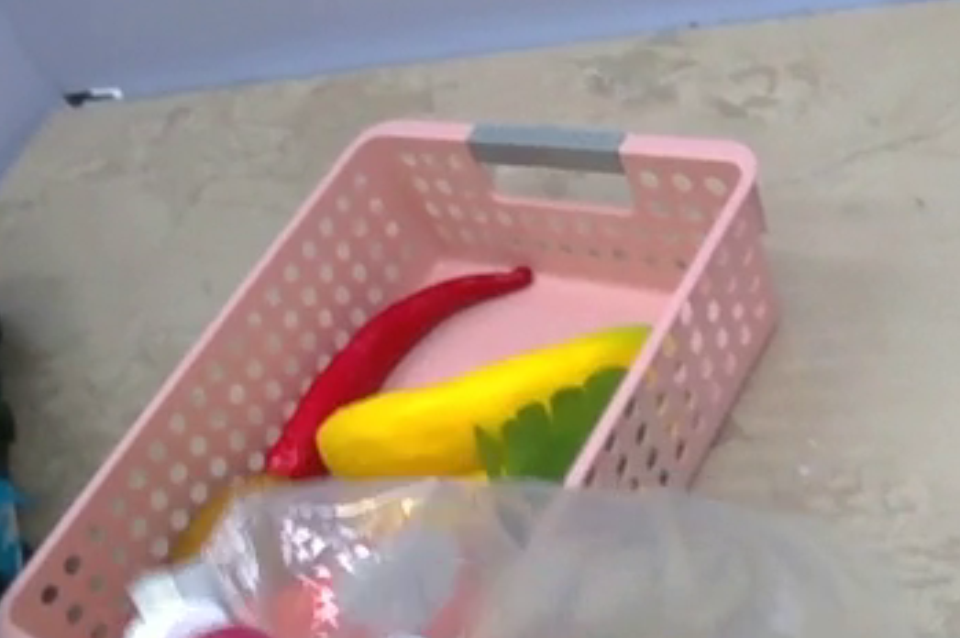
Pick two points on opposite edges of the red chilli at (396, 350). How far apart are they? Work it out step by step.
Real span ≈ 14.2 cm
Edges: (266, 471), (480, 273)
Apparent span = √((480 - 266)² + (471 - 273)²) = 292 px
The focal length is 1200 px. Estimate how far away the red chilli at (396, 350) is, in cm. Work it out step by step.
Distance = focal length × real span / apparent span = 1200 × 14.2 / 292 = 58.4 cm
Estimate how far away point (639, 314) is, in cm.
53.8
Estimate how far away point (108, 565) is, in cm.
50.3
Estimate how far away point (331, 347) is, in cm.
57.8
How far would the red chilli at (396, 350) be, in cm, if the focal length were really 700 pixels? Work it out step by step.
Distance = focal length × real span / apparent span = 700 × 14.2 / 292 = 34.0 cm
